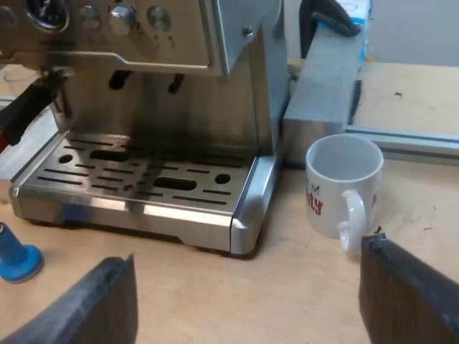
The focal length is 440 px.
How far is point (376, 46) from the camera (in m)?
1.090
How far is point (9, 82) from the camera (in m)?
0.658
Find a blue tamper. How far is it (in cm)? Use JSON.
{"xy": [16, 259], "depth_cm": 50.7}
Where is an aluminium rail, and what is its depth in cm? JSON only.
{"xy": [409, 140], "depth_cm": 58.4}
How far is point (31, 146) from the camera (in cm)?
62.8
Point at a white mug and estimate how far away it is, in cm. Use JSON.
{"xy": [343, 188], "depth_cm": 45.1}
